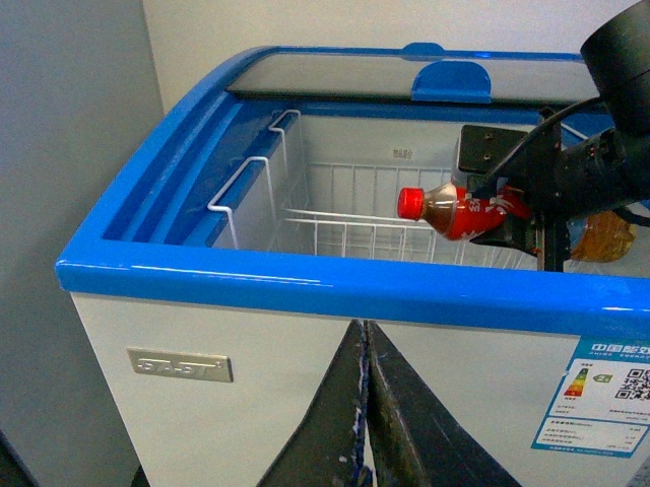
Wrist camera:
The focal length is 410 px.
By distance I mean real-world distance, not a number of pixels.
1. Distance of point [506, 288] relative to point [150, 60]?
76.7 cm.
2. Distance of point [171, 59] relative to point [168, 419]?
67.4 cm.
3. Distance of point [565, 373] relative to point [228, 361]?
20.6 cm.
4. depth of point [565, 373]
23.7 cm.
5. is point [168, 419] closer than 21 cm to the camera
No.
